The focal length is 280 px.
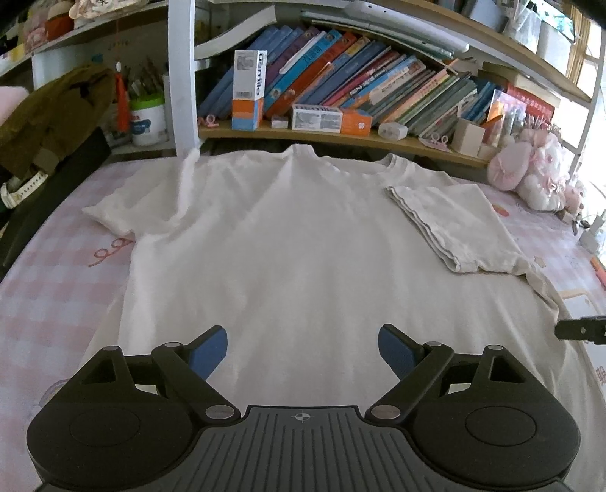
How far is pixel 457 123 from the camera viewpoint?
1.637ft

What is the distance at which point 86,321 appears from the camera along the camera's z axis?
19.2cm

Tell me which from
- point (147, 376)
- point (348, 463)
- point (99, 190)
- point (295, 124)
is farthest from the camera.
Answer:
point (295, 124)

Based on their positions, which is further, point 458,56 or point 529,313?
point 458,56

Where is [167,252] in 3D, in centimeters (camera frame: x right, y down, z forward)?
(-13.6, -0.9, 26.1)

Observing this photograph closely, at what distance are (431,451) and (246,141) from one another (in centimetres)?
54.0

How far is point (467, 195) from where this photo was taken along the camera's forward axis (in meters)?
0.41

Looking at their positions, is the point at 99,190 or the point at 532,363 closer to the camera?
the point at 532,363

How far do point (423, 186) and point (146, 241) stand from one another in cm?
40.5

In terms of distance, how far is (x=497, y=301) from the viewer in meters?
0.25

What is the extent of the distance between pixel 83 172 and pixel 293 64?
0.43 metres

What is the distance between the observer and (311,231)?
306 millimetres

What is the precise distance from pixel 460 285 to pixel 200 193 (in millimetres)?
334

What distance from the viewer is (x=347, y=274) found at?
26.0 centimetres

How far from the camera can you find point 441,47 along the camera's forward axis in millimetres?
349

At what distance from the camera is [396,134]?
1.566 feet

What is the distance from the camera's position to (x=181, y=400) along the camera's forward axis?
6.4cm

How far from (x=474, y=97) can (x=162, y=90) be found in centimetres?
69.9

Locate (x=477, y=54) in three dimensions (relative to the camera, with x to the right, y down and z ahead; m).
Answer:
(0.436, -0.520, 0.464)

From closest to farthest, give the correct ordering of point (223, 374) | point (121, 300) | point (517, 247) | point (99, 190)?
point (223, 374) → point (121, 300) → point (517, 247) → point (99, 190)

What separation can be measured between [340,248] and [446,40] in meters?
0.41

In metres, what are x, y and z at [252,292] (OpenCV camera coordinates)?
(-0.043, 0.026, 0.235)

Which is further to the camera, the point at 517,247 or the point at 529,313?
the point at 517,247
